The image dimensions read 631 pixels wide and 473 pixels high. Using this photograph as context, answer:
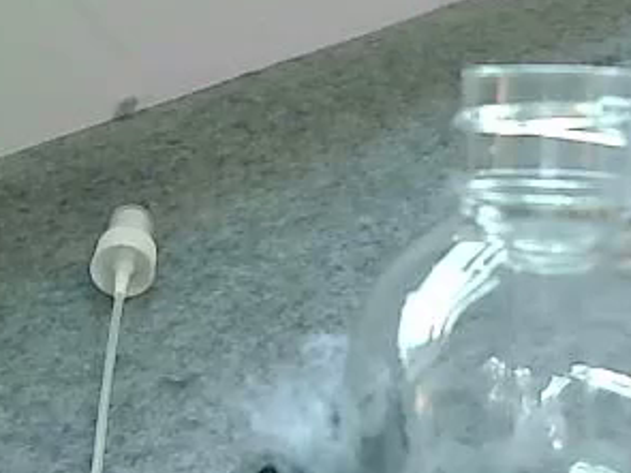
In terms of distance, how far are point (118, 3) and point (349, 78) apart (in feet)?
0.394

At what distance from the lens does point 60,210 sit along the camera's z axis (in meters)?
0.436

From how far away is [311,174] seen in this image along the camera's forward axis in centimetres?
43.8

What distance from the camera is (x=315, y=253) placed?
0.386 m

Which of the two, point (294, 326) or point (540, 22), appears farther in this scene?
point (540, 22)

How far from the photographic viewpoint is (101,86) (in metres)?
0.503

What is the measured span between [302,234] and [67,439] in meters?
0.128

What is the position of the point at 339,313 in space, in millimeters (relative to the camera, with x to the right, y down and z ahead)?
(8, 28, 350)

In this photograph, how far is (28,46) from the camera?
476 millimetres

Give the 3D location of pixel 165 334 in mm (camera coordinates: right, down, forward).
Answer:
(-53, 35, 354)

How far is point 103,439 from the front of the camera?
312mm

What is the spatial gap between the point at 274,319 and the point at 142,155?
0.151 metres

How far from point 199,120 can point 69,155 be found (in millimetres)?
63

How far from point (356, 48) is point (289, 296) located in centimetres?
23.3

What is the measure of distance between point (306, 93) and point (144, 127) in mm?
84

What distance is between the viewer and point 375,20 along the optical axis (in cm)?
57.4

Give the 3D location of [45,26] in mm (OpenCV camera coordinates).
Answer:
(-124, -98, 477)

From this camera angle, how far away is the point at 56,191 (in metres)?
0.451

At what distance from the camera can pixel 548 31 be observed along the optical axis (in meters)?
0.550
